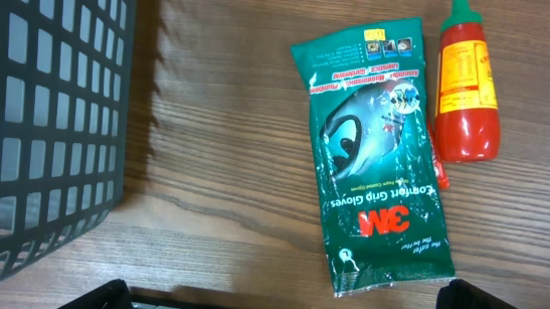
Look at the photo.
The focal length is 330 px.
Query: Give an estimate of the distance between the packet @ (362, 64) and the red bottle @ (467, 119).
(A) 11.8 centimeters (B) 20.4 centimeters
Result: A
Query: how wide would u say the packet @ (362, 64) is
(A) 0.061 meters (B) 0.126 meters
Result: B
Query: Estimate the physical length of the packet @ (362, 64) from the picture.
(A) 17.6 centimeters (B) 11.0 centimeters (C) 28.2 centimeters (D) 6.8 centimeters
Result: C
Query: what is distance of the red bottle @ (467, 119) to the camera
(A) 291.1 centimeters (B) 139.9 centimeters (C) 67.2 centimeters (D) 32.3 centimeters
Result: D
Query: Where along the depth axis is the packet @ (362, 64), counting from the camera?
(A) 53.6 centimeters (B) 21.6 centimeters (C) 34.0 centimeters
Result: C
